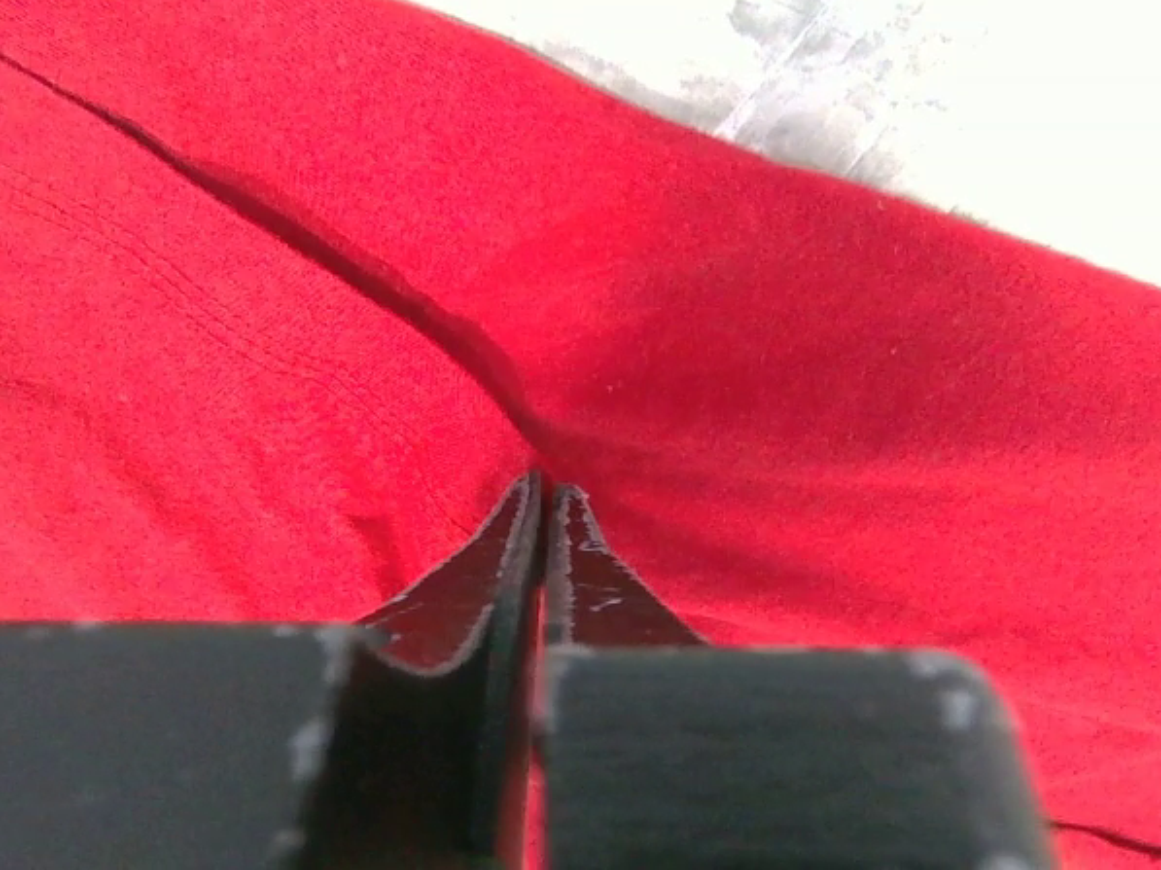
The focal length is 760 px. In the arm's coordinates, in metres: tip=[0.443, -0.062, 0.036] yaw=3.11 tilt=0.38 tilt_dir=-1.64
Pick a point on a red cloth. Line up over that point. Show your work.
Red cloth: at (852, 417)
Spot straight below the gripper: (552, 460)
Gap right in the picture ≈ 0.062 m
Gap up in the picture ≈ 0.012 m
Picture right, in the arm's axes = (cos(yaw), sin(yaw)) = (cos(3.11), sin(3.11)) = (-1.000, 0.032)
Picture up, in the arm's axes = (-sin(yaw), cos(yaw)) = (-0.032, -1.000)
Move = gap right * picture right + gap up * picture up = 0.062 * (-1.000, 0.032) + 0.012 * (-0.032, -1.000) = (-0.062, -0.010) m
Target = tip + move = (0.443, -0.062) + (-0.062, -0.010) = (0.381, -0.072) m
Length of the move = sqrt((-0.062)^2 + (-0.010)^2) = 0.063 m
Already lined up (within 0.02 m)? 0.063 >= 0.02, so no
